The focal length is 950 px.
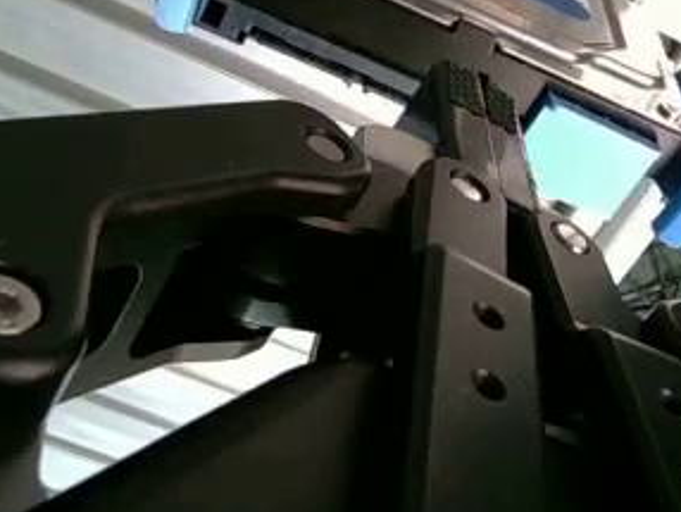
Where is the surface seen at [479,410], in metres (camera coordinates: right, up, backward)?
(0.012, -0.013, -0.082)

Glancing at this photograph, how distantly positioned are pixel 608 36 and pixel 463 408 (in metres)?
0.14

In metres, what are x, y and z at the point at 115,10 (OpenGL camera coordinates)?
(-0.083, 0.091, -0.349)

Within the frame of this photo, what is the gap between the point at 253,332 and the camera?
11.1 cm

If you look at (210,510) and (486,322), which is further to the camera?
(486,322)

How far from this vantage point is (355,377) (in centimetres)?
9.1

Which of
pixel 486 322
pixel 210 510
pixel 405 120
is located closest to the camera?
pixel 210 510

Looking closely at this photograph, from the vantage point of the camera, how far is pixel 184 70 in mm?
361

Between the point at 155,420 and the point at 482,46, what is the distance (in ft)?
1.13

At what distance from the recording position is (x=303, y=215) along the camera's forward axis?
11.0 cm

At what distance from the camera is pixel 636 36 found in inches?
8.17

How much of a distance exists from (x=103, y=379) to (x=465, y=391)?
1.48 inches

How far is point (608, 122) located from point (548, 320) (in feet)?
0.27

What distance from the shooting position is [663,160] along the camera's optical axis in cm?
18.9

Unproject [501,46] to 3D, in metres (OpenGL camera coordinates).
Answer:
(0.032, 0.041, -0.182)

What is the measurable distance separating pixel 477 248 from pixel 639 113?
0.290 feet

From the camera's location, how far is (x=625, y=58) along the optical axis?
0.20 metres

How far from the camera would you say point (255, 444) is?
3.10 inches

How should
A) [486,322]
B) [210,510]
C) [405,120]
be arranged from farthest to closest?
[405,120] > [486,322] > [210,510]

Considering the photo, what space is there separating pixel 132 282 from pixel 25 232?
0.061ft

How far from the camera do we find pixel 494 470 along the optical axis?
0.08 metres

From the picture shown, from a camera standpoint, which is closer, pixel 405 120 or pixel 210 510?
pixel 210 510
